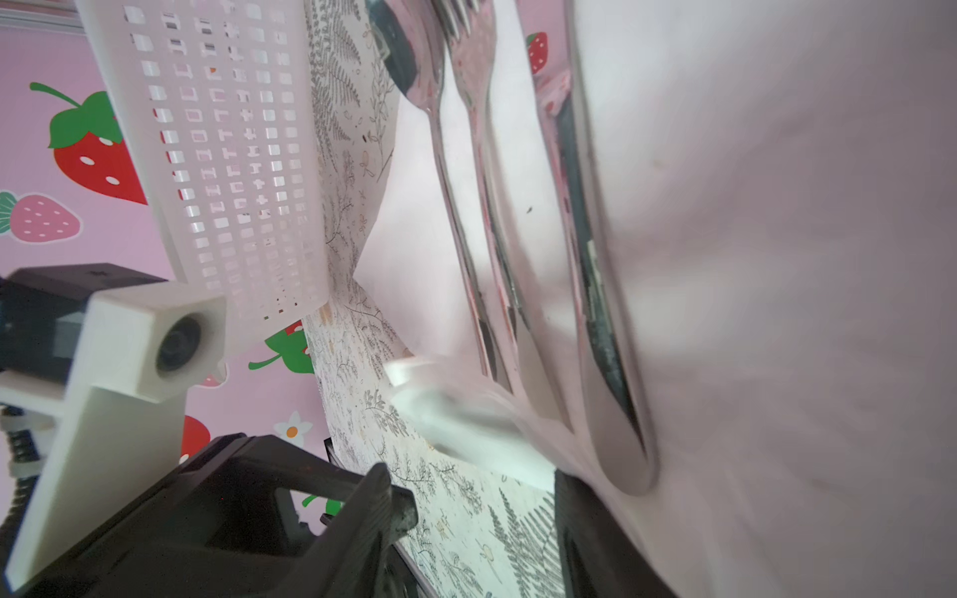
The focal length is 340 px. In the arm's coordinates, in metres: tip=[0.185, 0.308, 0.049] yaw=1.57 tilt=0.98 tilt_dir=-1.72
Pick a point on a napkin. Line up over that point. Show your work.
Napkin: pixel (775, 123)
Going straight down, the gripper lands at: (554, 432)
Gap right in the image ~ 0.038 m
Gap up in the image ~ 0.085 m
Image right, in the arm's axes = (cos(yaw), sin(yaw)) = (cos(1.57), sin(1.57)) = (0.001, 1.000)
Image up, in the arm's axes = (-sin(yaw), cos(yaw)) = (-1.000, 0.001)
Move = gap right * image right + gap up * image up = 0.038 * (0.001, 1.000) + 0.085 * (-1.000, 0.001) = (-0.085, 0.038) m
Target = tip + move = (0.185, 0.308) + (-0.085, 0.038) = (0.100, 0.346) m
Distance to move = sqrt((-0.085)**2 + 0.038**2) = 0.093 m
Already lined up (within 0.02 m)? 0.093 >= 0.02, so no
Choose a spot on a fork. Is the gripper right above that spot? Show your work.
Fork: pixel (466, 53)
Going straight down, the gripper lands at: (554, 432)
Gap right in the image ~ -0.046 m
Gap up in the image ~ 0.111 m
Image right, in the arm's axes = (cos(yaw), sin(yaw)) = (cos(1.57), sin(1.57)) = (0.001, 1.000)
Image up, in the arm's axes = (-sin(yaw), cos(yaw)) = (-1.000, 0.001)
Move = gap right * image right + gap up * image up = -0.046 * (0.001, 1.000) + 0.111 * (-1.000, 0.001) = (-0.111, -0.046) m
Target = tip + move = (0.185, 0.308) + (-0.111, -0.046) = (0.074, 0.262) m
Distance to move = sqrt((-0.111)**2 + (-0.046)**2) = 0.120 m
Lined up (within 0.02 m)? 0.120 >= 0.02, so no
